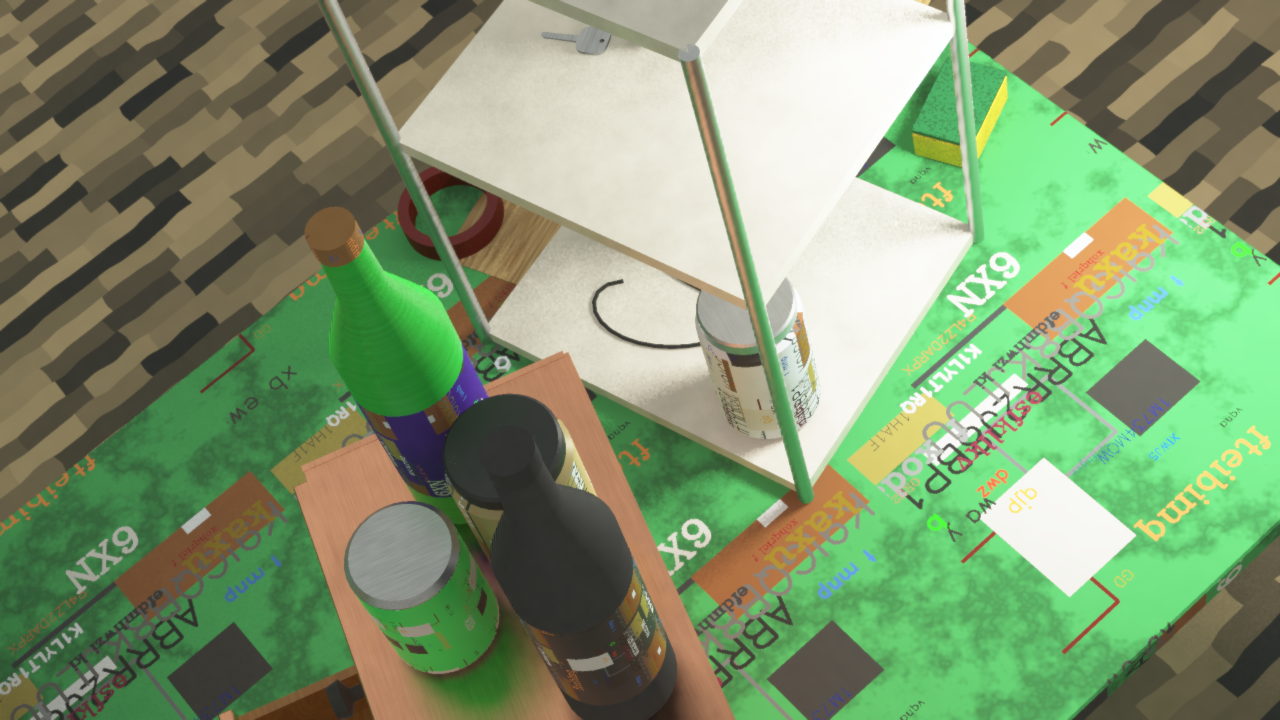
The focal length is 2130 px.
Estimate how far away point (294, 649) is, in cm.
181.4
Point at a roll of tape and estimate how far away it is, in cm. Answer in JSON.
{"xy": [459, 241], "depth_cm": 197.1}
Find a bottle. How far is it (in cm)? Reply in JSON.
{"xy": [395, 356], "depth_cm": 127.3}
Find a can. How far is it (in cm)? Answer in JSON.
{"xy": [422, 587], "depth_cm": 129.7}
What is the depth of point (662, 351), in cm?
187.9
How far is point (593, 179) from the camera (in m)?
1.626
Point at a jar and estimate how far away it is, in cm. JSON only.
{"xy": [744, 364], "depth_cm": 170.3}
